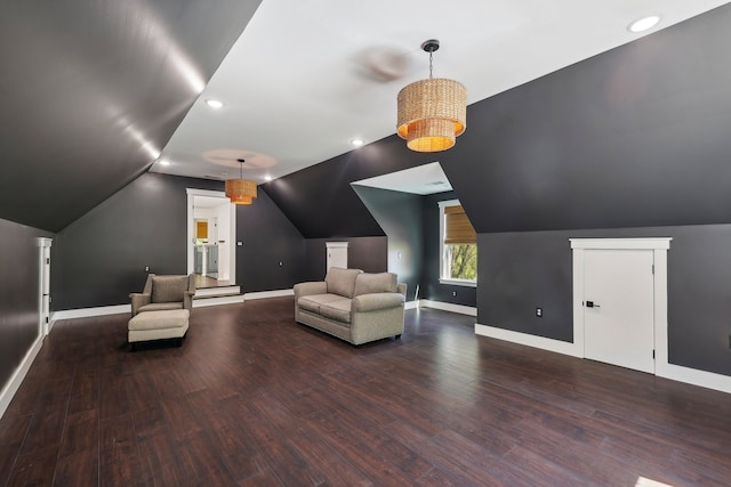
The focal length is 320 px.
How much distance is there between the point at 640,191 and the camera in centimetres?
318

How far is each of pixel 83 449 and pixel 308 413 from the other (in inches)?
57.0

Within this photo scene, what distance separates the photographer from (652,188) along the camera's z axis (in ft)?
10.2

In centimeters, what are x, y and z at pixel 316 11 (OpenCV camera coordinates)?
(-32, -152, 213)

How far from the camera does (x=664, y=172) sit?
2939 millimetres

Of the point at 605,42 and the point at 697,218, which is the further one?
the point at 697,218

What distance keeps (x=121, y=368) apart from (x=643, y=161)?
5.58 metres

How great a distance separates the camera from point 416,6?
208cm

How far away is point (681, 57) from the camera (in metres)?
2.31

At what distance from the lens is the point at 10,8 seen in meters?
0.90

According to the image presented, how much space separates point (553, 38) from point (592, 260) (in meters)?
2.63

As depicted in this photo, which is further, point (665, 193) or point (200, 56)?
point (665, 193)

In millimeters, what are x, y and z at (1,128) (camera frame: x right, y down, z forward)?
(-1590, -504, 1417)

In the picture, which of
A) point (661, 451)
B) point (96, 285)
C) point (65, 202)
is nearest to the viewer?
point (661, 451)

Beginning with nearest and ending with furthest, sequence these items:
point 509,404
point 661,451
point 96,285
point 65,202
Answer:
1. point 661,451
2. point 509,404
3. point 65,202
4. point 96,285

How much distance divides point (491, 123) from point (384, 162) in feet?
6.10

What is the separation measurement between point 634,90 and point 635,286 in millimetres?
2131

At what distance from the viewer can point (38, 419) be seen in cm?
246

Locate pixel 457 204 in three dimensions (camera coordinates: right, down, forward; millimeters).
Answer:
(1847, -780, 6512)

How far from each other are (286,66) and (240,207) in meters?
5.72

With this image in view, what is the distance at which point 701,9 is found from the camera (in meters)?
2.09

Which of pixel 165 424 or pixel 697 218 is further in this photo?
pixel 697 218

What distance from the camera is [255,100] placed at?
346 centimetres
